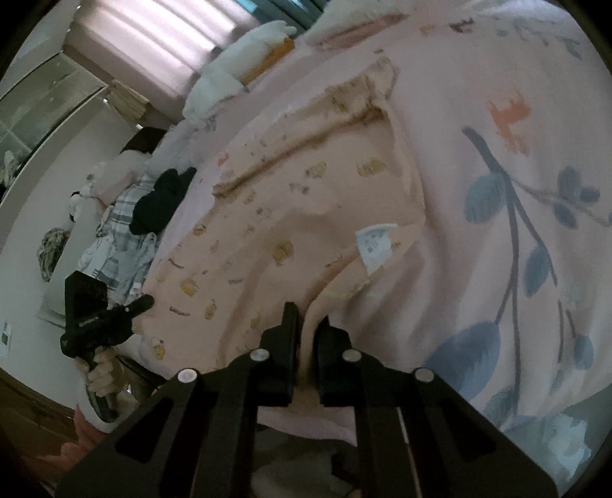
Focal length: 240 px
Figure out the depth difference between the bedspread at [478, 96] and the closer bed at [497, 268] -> approx. 1.7 in
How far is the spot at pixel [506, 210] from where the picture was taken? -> approx. 3.7 in
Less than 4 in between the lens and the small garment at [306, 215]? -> no
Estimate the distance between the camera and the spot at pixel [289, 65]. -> approx. 20.0 in
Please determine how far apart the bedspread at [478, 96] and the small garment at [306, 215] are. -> approx. 7.9 in
